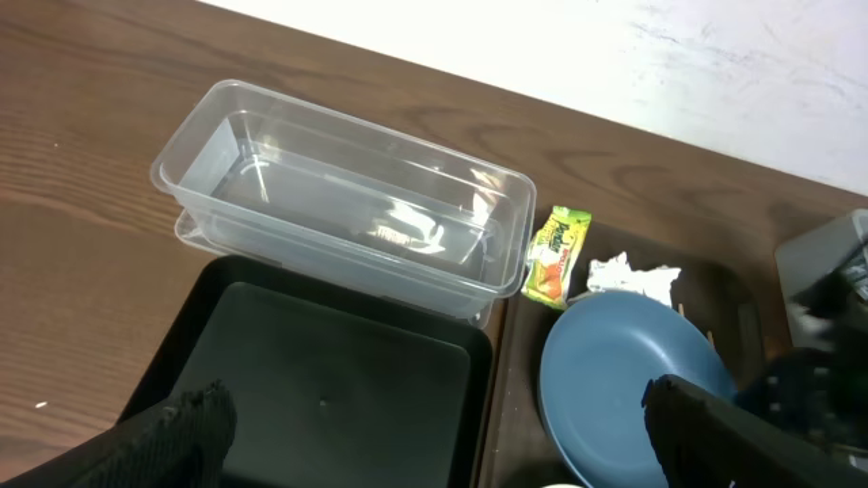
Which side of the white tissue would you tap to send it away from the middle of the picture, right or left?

Left.

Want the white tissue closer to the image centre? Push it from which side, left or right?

Right.

